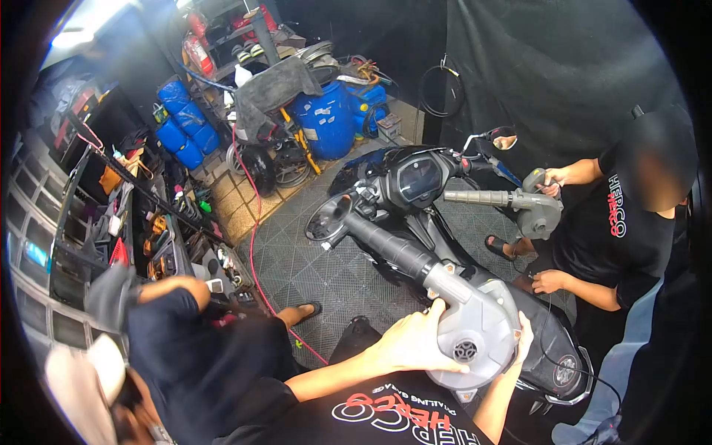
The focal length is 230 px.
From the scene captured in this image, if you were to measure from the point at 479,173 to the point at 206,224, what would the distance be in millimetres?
2362

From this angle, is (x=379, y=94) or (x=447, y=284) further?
(x=379, y=94)

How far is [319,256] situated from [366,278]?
0.38m

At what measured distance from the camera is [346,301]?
4.920 feet

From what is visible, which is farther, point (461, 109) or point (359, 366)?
point (461, 109)

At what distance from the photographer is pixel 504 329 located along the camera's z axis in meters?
0.27

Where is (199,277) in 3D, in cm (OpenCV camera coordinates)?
(-100.8, 37.0, 117.1)

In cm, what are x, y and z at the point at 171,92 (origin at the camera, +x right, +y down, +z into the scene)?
(-198.1, -135.6, 151.9)

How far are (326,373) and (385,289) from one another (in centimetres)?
124.7

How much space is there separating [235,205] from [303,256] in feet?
3.06

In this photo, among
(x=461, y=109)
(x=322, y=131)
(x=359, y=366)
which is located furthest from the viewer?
(x=322, y=131)

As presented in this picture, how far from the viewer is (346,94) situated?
1.61 metres

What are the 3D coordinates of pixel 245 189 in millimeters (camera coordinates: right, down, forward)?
(-1142, -306, 2126)

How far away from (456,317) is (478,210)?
1600 mm

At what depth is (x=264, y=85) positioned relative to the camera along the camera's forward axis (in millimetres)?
1084

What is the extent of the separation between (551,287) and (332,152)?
6.130 ft

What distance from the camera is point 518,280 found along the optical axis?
1028 millimetres

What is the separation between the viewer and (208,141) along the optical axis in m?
2.29

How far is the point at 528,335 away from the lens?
29.9 centimetres

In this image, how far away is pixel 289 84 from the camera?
3.785 feet

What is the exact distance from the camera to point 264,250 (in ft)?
5.59

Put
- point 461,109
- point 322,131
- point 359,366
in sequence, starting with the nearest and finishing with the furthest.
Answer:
point 359,366, point 461,109, point 322,131
